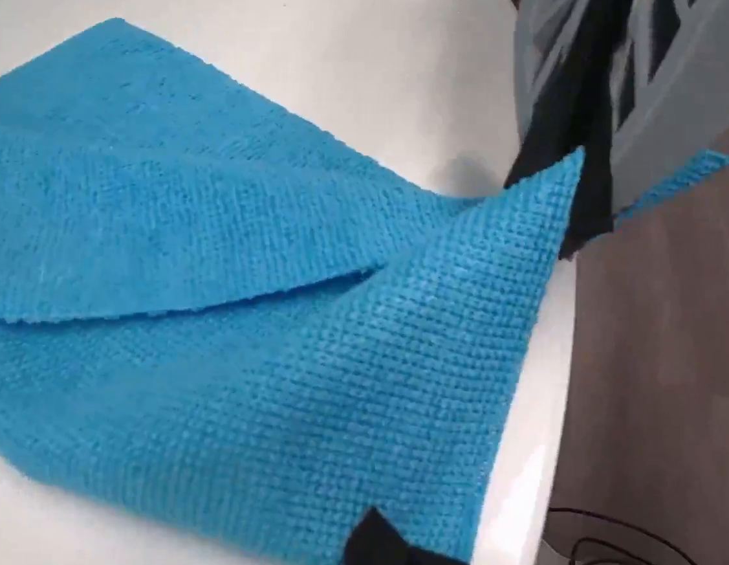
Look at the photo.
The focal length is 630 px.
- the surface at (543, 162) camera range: 0.132 m
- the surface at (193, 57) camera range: 0.229 m
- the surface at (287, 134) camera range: 0.201 m
